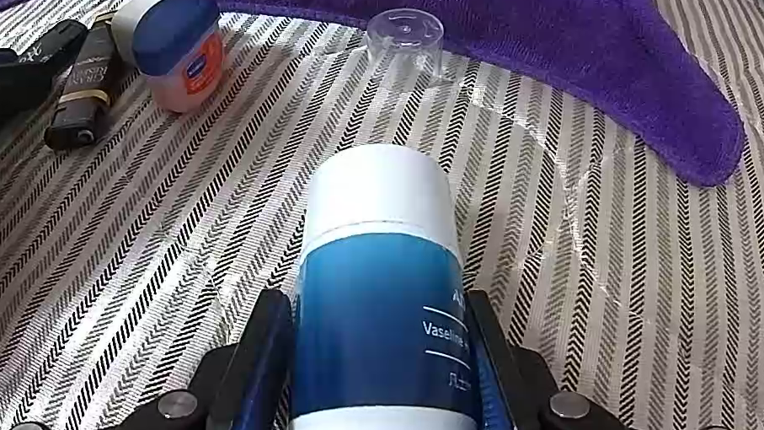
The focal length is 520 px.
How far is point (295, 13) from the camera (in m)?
0.21
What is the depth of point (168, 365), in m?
0.12
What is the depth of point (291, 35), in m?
0.20
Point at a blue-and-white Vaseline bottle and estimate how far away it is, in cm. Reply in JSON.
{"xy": [383, 427], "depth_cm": 7.5}
